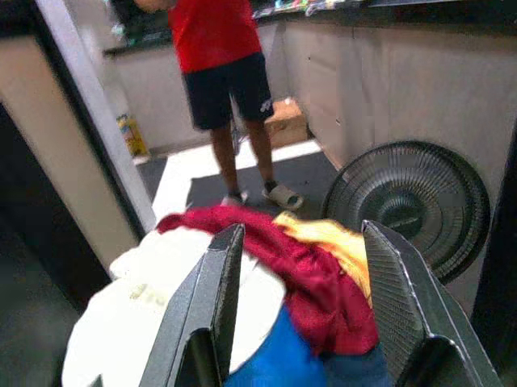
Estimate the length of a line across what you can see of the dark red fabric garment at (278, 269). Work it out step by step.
True span ≈ 26.9 cm
Endpoints: (200, 208), (375, 344)
Span in pixels = √((375 − 200)² + (344 − 208)²) = 222 px
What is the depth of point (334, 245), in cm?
43.8
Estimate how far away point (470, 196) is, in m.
0.678
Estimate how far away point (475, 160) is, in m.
0.743
